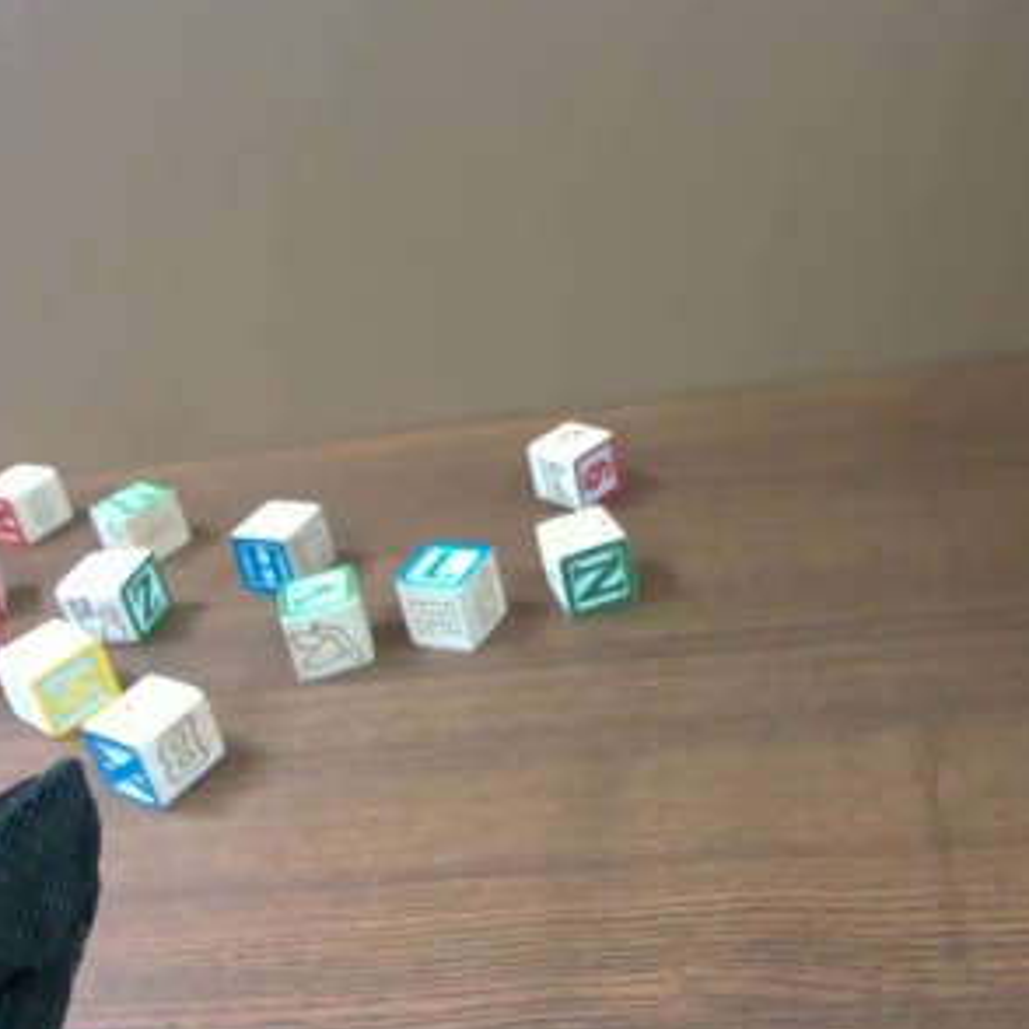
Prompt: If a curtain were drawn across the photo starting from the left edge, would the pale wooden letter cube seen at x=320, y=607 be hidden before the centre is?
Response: Yes

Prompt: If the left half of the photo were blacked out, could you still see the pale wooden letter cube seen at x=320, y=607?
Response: No

